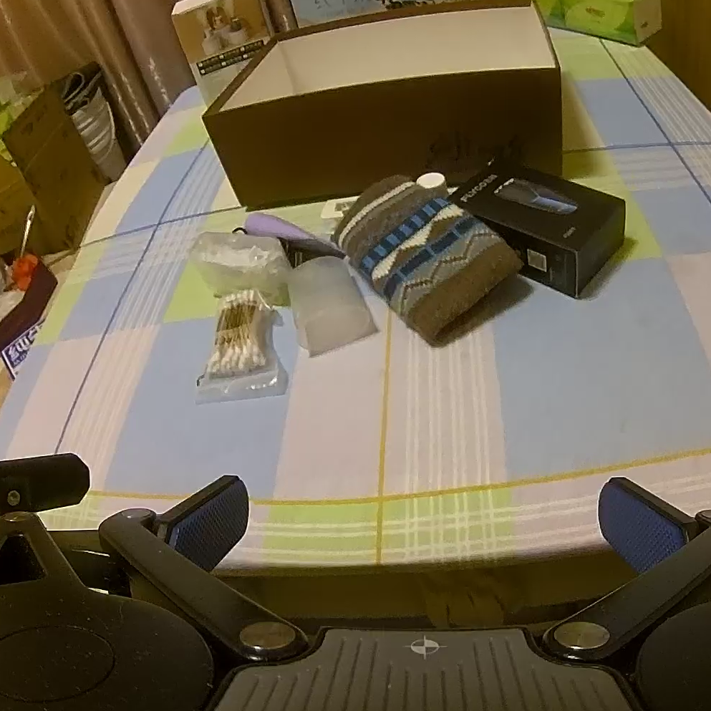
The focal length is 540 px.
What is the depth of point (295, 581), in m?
0.311
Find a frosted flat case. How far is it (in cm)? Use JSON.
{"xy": [328, 302], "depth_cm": 41.3}
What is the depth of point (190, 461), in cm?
34.8
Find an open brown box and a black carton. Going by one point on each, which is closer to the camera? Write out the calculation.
Open brown box: at (382, 133), depth: about 46.3 cm
Black carton: at (550, 223), depth: about 37.7 cm
Comparison: 37.7 < 46.3
Closer: black carton
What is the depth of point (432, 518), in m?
0.297
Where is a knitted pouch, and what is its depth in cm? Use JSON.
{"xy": [425, 252], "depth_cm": 38.7}
